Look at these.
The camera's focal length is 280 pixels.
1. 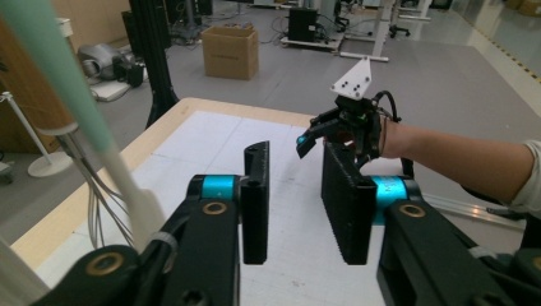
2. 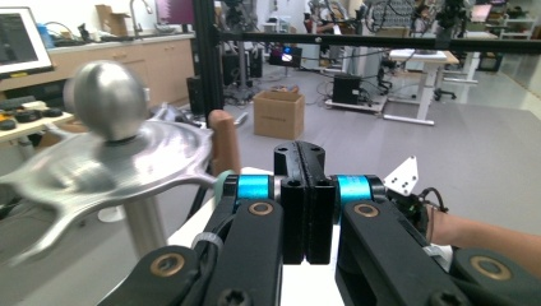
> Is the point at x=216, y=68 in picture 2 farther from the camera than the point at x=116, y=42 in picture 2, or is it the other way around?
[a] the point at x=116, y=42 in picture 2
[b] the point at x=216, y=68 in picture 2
[a]
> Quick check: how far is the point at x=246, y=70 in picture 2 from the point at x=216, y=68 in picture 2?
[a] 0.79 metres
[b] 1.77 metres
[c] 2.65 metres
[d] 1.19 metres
[c]
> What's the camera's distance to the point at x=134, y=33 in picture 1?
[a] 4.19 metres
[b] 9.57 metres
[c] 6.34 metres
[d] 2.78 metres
[d]
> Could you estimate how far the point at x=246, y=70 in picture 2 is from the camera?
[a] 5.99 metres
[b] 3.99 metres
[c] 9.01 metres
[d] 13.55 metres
[b]
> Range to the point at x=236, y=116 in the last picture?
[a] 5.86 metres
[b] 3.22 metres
[b]
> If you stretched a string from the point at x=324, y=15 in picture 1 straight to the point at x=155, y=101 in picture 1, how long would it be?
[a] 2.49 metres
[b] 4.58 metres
[a]
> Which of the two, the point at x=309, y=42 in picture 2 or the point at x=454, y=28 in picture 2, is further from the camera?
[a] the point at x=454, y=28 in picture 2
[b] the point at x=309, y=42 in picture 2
[b]
